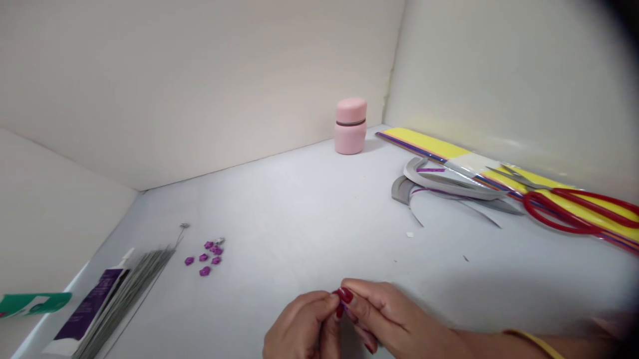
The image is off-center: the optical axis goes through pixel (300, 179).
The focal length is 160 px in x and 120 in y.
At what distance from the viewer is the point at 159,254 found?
27.6 cm

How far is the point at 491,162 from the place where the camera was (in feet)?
1.05

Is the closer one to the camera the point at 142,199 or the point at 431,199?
the point at 431,199

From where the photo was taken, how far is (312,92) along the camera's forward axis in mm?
563

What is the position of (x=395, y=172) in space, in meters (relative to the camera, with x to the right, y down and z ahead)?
(0.219, -0.021, 0.357)

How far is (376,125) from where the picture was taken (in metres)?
0.56

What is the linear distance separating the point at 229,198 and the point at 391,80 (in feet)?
2.02

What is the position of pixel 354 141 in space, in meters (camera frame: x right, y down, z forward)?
(0.140, -0.131, 0.402)

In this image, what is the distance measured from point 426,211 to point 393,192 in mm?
65

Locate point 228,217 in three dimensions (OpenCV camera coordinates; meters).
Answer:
(-0.151, 0.106, 0.324)

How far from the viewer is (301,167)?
1.362ft

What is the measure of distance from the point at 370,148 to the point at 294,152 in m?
0.22

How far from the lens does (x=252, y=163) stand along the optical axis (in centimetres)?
47.5

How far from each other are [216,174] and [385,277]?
18.76 inches

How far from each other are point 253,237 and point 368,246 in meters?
0.20

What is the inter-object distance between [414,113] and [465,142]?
0.16m

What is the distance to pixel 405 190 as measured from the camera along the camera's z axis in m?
0.30

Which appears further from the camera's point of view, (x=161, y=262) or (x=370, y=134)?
(x=370, y=134)

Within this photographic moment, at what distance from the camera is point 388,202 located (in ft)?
0.96

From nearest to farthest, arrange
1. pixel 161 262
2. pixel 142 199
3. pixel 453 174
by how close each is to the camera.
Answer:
1. pixel 161 262
2. pixel 453 174
3. pixel 142 199

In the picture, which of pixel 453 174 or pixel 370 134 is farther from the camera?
pixel 370 134

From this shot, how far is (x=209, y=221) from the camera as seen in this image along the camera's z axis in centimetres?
32.7

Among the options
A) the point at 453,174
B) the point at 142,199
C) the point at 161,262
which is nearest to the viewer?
the point at 161,262
